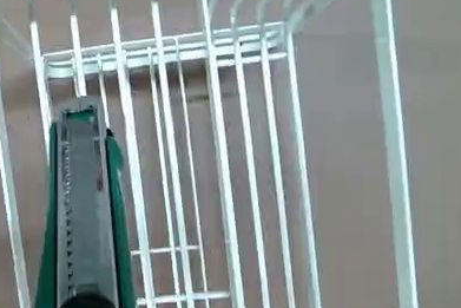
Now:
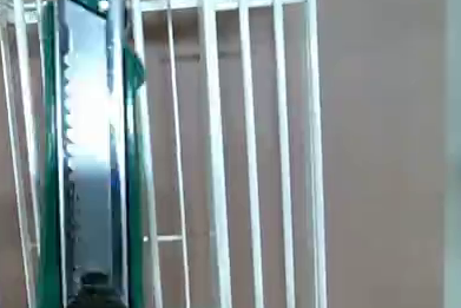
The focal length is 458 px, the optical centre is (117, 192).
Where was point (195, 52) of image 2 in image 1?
[205, 94]
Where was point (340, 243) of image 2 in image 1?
[328, 243]
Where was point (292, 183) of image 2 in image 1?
[286, 195]
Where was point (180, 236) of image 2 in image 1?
[197, 243]
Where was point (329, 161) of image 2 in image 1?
[314, 176]
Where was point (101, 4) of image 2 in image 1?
moved
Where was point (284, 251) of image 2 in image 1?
[283, 252]
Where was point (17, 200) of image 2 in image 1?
hidden
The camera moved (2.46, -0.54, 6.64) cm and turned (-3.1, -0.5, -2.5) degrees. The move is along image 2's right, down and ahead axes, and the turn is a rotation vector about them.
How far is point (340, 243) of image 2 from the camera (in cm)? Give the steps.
In image 1: (328, 243)
Lens distortion: small
With the camera's turn undone = (328, 243) rotated by (3.1, 0.5, 2.5) degrees = (330, 227)
Parallax in y = 227 - 243 = -16 px
Pixels from centre = 227 - 192 = 35 px
Depth = (focal length * move down - pixels from centre * move ahead) / parallax = (458 * (-0.54) - 35 * 6.64) / (-16) = (-247.32 - 232.4) / (-16) = -479.72 / (-16) = 30.0 cm
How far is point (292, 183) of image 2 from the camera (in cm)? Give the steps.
In image 1: (286, 195)
Lens distortion: small
With the camera's turn undone = (286, 195) rotated by (3.1, 0.5, 2.5) degrees = (291, 178)
Parallax in y = 178 - 183 = -5 px, too small to triangulate
Depth by eye ≈ 29.4 cm
